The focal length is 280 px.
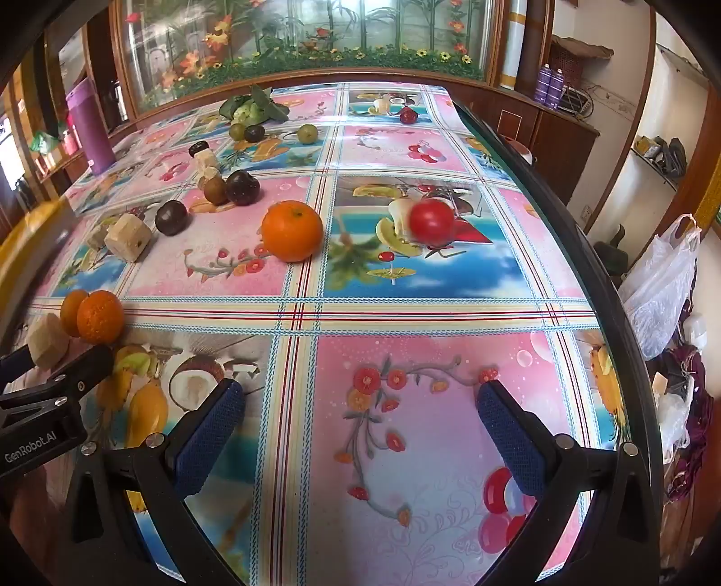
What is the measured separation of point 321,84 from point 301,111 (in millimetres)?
114

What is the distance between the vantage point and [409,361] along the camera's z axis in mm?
122

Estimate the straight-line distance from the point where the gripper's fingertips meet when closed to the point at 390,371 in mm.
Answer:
17

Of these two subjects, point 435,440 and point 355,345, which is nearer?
point 435,440

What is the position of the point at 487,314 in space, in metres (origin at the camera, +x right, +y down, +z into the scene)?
(0.069, 0.007, 0.136)

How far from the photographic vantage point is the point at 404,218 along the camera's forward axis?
7.21 inches

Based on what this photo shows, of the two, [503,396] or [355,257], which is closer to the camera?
[503,396]

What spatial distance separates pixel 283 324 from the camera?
0.437 ft

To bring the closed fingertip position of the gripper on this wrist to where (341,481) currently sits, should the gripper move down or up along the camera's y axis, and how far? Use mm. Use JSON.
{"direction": "down", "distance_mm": 33}

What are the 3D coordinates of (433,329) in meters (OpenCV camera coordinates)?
(0.037, 0.014, 0.132)

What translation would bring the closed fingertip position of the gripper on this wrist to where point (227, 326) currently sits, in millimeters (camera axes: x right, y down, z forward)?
(-69, -23, 3)

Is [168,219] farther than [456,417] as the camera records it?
Yes

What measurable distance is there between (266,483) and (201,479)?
0.111 ft

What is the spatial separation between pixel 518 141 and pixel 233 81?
1340mm

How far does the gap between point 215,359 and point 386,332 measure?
3.35 inches

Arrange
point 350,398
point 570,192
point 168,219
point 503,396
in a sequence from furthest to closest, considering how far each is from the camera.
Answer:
point 570,192
point 168,219
point 350,398
point 503,396

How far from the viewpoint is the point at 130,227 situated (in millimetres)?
147

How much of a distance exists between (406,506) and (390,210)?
0.178 meters

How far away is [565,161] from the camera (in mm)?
953

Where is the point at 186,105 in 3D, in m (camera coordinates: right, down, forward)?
(-0.821, -0.933, 0.883)

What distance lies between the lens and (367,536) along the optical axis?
76 millimetres

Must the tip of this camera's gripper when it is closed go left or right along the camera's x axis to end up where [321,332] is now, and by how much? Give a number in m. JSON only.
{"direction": "left", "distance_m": 0.019}

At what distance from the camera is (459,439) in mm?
99

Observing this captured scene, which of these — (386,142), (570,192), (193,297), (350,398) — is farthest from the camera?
(570,192)

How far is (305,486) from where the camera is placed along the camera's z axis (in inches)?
3.48

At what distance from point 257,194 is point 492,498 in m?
0.238

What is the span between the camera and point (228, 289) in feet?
0.481
